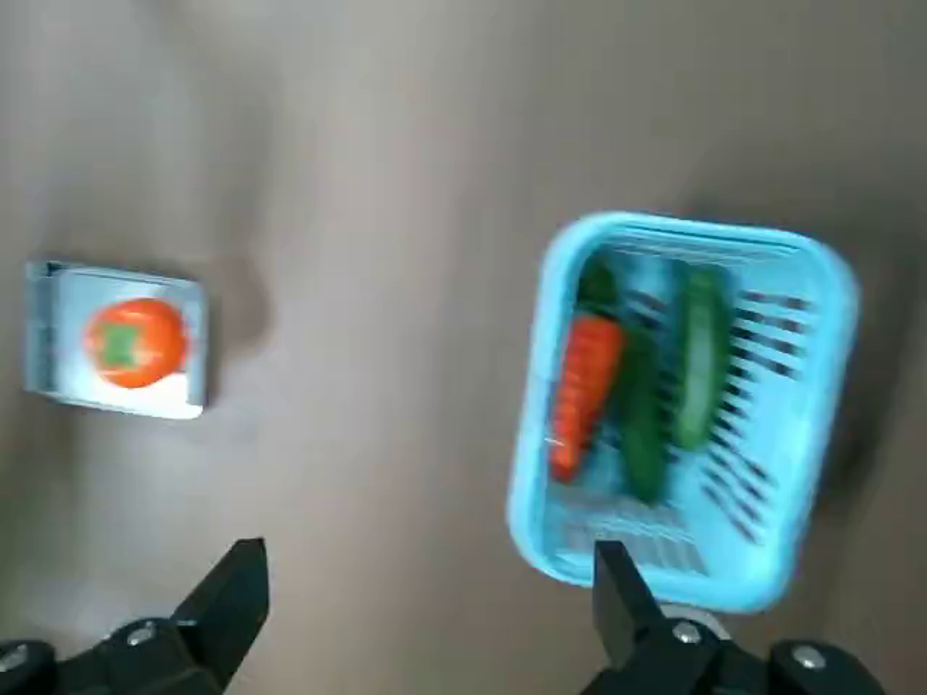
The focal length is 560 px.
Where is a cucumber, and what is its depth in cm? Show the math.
Position in the image: (703, 312)
Endpoints: (697, 447), (708, 268)
Apparent size = √((708 - 697)² + (447 - 268)²) = 179 px
Physical size ≈ 15.9 cm
Distance = focal length · physical size / apparent size = 560 · 15.9 / 179 = 49.7 cm
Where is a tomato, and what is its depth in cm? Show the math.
Position in the image: (136, 339)
Endpoints: (126, 301), (147, 385)
Apparent size = √((147 - 126)² + (385 - 301)²) = 87 px
Physical size ≈ 7.8 cm
Distance = focal length · physical size / apparent size = 560 · 7.8 / 87 = 50.2 cm
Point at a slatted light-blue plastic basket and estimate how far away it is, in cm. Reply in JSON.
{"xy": [716, 549], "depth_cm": 44.9}
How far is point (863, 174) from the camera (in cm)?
49.2
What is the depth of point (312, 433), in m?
0.595
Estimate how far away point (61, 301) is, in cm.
56.9
